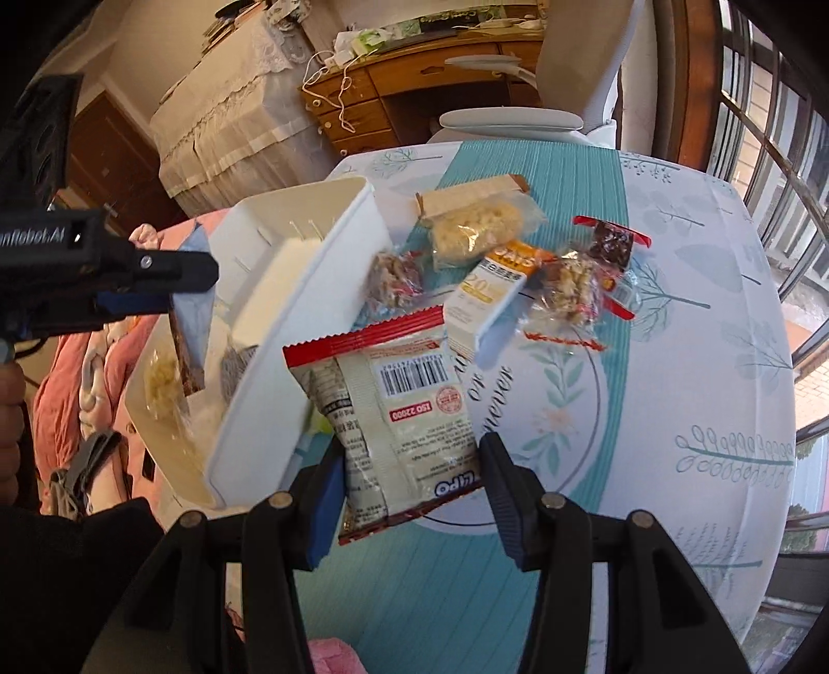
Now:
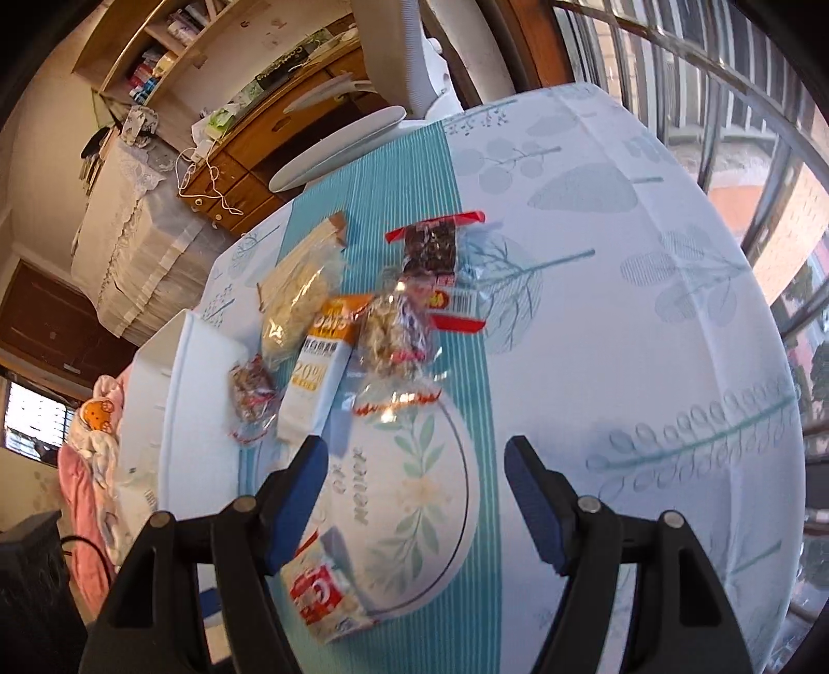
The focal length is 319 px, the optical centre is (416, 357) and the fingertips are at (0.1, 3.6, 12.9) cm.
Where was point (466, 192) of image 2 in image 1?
[633, 218]
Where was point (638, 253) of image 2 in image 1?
[733, 323]
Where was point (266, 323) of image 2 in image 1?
[454, 228]
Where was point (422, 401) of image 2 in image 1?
[593, 347]
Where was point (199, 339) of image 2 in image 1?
[367, 210]
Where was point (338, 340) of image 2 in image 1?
[521, 274]
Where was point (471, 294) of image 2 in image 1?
[631, 291]
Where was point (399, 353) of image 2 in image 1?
[583, 305]
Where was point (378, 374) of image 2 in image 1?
[557, 314]
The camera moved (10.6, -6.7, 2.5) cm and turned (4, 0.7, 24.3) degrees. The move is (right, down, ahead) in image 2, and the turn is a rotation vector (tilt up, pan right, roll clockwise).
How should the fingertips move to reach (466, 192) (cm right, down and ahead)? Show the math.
Same point in image 1: (633, 218)
Lens distortion: too large to triangulate
Depth ≈ 24.3 cm
Right of the camera ≈ 4.3 cm
Down from the camera ≈ -14.1 cm
Offset = (right, down, depth) - fingertips = (4.3, -14.1, 24.3) - (0.1, 3.6, 12.9) = (4.2, -17.7, 11.4) cm
Between the fingers? no
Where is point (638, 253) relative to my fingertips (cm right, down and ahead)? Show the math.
Same point in image 1: (733, 323)
Lens distortion: too large to triangulate
Depth ≈ 16.1 cm
Right of the camera ≈ 14.3 cm
Down from the camera ≈ -6.7 cm
Offset = (right, down, depth) - fingertips = (14.3, -6.7, 16.1) - (0.1, 3.6, 12.9) = (14.2, -10.3, 3.2) cm
Between the fingers? no
